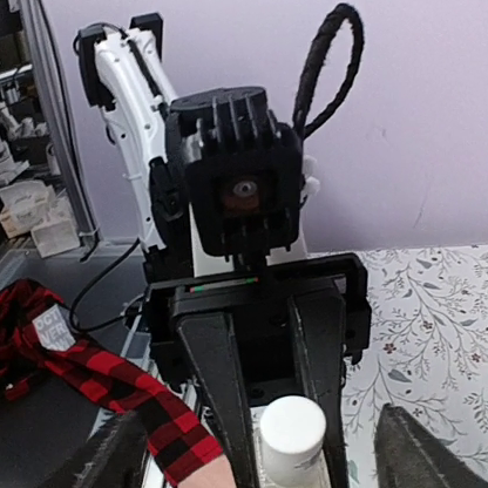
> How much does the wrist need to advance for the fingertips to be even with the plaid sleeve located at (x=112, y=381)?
roughly 27.3 centimeters
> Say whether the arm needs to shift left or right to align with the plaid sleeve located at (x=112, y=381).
left
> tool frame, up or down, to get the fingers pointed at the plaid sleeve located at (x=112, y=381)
down
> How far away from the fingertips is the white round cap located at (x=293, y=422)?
roughly 1.3 centimeters
